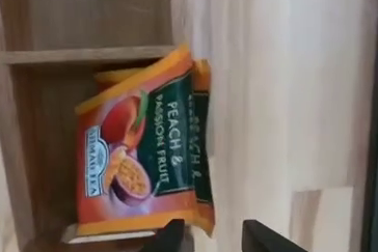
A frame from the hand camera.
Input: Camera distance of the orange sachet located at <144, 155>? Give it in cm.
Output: 13.2
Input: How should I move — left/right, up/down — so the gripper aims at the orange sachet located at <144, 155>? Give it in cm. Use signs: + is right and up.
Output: -2.5, 1.6
